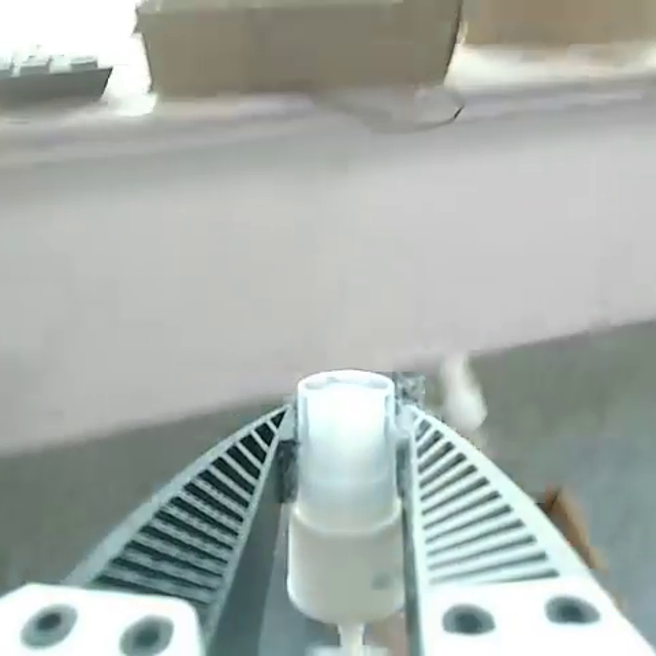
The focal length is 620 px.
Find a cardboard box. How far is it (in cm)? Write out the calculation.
Position in the image: (231, 47)
Opposite edges: (145, 48), (453, 48)
Span in the image = 453 - 145 = 308 px
Actual span ≈ 17.9 cm
Distance from the camera = focal length × actual span / span in the image = 620 × 17.9 / 308 = 36.0 cm
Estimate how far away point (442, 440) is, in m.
0.118
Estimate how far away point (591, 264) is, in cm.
58.7
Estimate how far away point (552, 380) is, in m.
0.574
